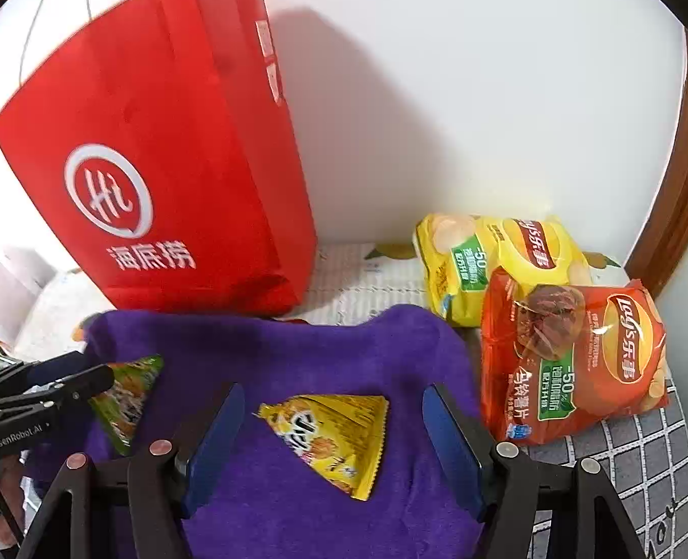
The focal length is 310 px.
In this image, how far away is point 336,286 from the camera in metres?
0.293

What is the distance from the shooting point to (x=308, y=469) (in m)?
0.174

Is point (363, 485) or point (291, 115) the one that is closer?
point (363, 485)

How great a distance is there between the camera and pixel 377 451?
6.91 inches

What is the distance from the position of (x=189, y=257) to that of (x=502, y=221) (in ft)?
0.852

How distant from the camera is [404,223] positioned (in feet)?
1.064

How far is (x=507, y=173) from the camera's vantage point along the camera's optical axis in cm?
27.3

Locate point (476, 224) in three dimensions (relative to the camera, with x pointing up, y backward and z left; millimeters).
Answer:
(49, -246, -112)

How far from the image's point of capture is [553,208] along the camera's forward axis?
29.3 centimetres

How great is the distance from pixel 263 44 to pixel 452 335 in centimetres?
23.6

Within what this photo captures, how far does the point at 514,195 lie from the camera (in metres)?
0.289

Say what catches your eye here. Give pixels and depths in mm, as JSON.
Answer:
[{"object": "red paper bag", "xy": [165, 173], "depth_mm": 156}, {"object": "yellow chip bag", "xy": [494, 260], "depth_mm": 220}, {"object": "yellow triangular snack packet", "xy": [332, 437], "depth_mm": 153}, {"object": "orange chip bag", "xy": [575, 356], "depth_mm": 155}, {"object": "towel", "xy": [301, 543], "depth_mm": 139}]

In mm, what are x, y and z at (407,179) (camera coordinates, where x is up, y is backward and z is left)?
(98, -289, -62)

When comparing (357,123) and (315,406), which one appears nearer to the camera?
(315,406)

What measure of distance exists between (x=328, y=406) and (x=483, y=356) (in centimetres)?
10.6

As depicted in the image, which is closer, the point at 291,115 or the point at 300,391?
the point at 300,391

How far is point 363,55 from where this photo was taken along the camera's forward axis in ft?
0.679

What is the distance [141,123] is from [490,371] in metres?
0.254
